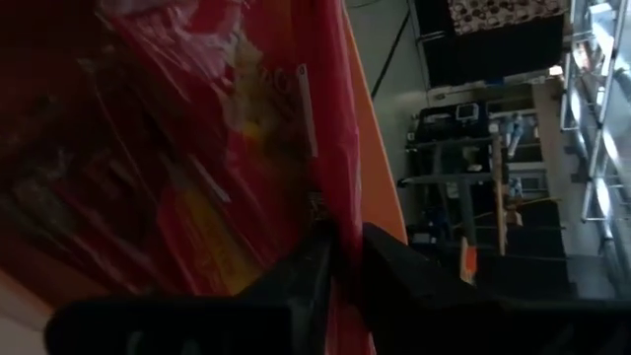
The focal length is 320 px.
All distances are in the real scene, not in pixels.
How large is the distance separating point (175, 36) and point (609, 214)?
538.7 centimetres

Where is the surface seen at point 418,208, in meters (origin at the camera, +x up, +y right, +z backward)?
(-0.336, 1.207, -3.820)

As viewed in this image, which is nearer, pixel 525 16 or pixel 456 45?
pixel 525 16

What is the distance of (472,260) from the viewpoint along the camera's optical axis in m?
2.948

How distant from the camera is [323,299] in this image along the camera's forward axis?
76 millimetres

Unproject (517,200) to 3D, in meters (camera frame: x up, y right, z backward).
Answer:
(-0.226, 2.236, -3.554)

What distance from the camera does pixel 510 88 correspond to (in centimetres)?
440.5

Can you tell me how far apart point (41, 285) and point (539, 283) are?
4.317 metres

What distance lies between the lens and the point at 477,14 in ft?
10.972

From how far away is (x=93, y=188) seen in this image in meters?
0.151

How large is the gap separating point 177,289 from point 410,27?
4288 mm

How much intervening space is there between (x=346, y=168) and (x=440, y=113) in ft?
13.017

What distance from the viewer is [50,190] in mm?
146

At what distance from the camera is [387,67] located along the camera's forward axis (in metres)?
3.301

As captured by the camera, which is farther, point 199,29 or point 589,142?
point 589,142

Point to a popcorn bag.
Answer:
[198, 148]

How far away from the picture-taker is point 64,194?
0.148 metres

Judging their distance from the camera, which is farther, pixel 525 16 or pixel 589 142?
pixel 589 142
